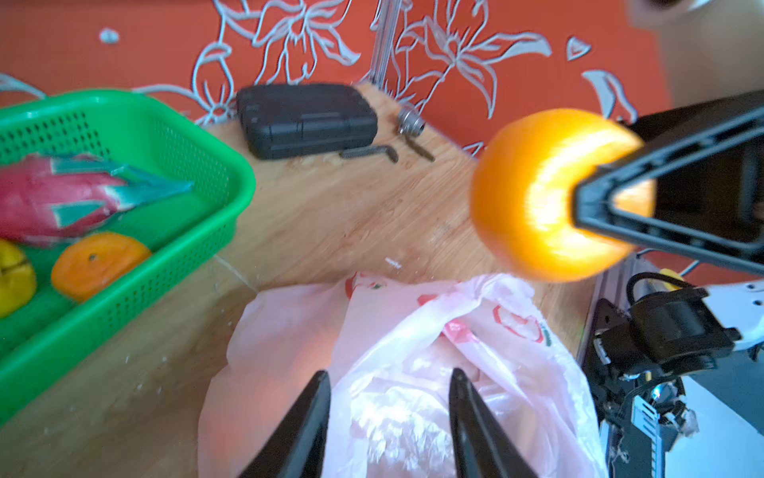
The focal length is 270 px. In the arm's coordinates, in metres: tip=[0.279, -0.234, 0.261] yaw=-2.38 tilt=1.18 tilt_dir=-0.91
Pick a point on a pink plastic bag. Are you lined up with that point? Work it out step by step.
Pink plastic bag: at (526, 377)
Going straight down, the gripper lands at: (332, 445)
Error right in the image ≈ 0.202 m
Error up in the image ≈ 0.052 m
Image right, in the arm's axes = (cos(yaw), sin(yaw)) = (cos(-2.38), sin(-2.38)) = (-0.724, -0.690)
Image up, in the arm's axes = (-sin(yaw), cos(yaw)) = (0.690, -0.724)
Move = error right · image right + error up · image up = 0.202 · (-0.724, -0.690) + 0.052 · (0.690, -0.724) = (-0.110, -0.177) m
New position = tip + move = (0.279, -0.234) + (-0.110, -0.177) = (0.169, -0.411) m
Length of the move = √((-0.110)² + (-0.177)²) = 0.208 m
Lined up (within 0.02 m)? 0.208 ≥ 0.02, so no
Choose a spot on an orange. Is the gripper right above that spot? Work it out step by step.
Orange: at (547, 150)
Going straight down, the gripper lands at: (332, 445)
Error right in the image ≈ 0.054 m
Error up in the image ≈ 0.068 m
Image right, in the arm's axes = (cos(yaw), sin(yaw)) = (cos(-2.38), sin(-2.38)) = (-0.724, -0.690)
Image up, in the arm's axes = (-sin(yaw), cos(yaw)) = (0.690, -0.724)
Move = error right · image right + error up · image up = 0.054 · (-0.724, -0.690) + 0.068 · (0.690, -0.724) = (0.008, -0.086) m
New position = tip + move = (0.279, -0.234) + (0.008, -0.086) = (0.287, -0.320) m
Length of the move = √(0.008² + (-0.086)²) = 0.086 m
Lined up (within 0.02 m)? 0.086 ≥ 0.02, so no
